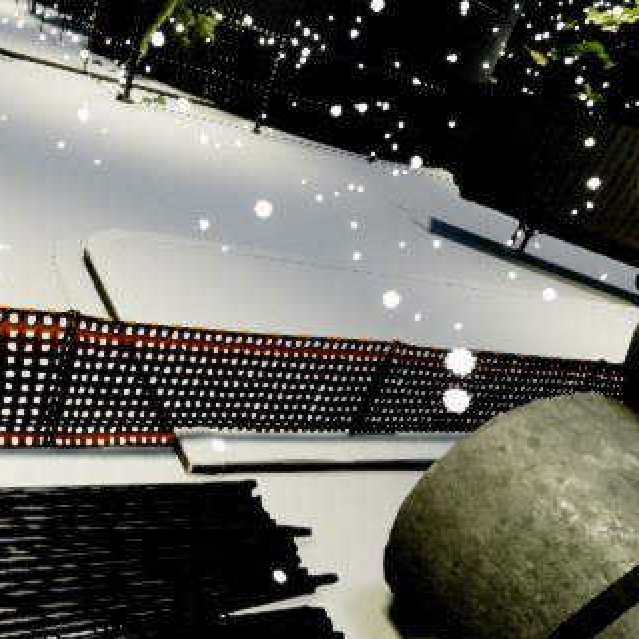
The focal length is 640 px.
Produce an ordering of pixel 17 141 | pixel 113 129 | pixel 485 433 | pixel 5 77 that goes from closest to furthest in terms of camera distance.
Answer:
pixel 485 433
pixel 17 141
pixel 113 129
pixel 5 77

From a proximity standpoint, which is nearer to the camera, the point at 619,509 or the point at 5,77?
the point at 619,509

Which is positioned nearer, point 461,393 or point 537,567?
point 537,567

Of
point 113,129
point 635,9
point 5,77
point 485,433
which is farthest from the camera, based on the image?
point 635,9

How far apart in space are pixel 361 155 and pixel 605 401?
23496 millimetres

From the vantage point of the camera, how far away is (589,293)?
59.5 ft

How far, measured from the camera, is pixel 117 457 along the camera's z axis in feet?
16.5

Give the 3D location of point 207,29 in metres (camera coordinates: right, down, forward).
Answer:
(-4.33, -10.59, 24.48)

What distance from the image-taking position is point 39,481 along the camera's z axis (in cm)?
442

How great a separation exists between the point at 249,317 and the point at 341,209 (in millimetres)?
9503

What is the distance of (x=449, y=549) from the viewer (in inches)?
154

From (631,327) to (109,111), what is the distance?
14590 millimetres

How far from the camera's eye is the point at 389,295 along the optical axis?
6244 millimetres

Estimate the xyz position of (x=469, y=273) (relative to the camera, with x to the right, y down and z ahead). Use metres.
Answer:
(3.27, -0.95, 15.66)

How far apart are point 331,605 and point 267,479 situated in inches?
53.1

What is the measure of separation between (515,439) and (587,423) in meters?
0.43

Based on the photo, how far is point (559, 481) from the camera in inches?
149

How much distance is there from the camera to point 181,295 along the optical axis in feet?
26.4

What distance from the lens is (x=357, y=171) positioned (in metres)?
23.6

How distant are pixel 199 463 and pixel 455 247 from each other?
13.6m

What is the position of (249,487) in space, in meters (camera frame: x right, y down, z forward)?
(-0.60, 1.42, 5.22)

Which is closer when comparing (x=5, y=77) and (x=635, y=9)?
(x=5, y=77)

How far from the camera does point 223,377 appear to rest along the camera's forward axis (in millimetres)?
5302
